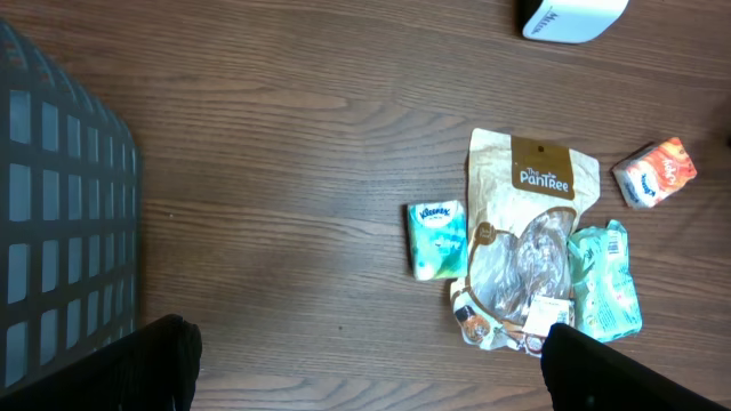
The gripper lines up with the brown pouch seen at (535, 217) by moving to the right.
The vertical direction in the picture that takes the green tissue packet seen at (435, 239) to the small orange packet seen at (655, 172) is up.
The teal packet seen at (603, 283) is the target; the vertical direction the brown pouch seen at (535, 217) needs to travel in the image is down.
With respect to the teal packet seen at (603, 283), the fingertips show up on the left side of the frame.
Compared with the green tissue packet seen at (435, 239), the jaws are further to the left in the image.
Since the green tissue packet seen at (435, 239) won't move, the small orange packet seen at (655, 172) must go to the left in the image to meet it.
